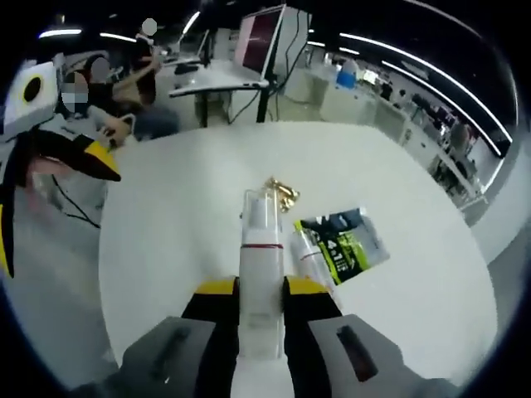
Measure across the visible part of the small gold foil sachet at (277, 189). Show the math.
Actual size ≈ 7.0 cm
Opposite edges: (267, 179), (293, 205)
Apparent size = √((293 − 267)² + (205 − 179)²) = 37 px
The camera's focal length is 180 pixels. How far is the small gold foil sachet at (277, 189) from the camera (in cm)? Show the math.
Distance from the camera = focal length × actual size / apparent size = 180 × 7.0 / 37 = 34.1 cm
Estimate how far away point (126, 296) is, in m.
0.15
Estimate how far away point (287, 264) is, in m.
0.23
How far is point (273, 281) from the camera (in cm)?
9.9
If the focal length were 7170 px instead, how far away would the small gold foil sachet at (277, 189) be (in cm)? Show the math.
Distance from the camera = focal length × actual size / apparent size = 7170 × 7.0 / 37 = 1356.5 cm
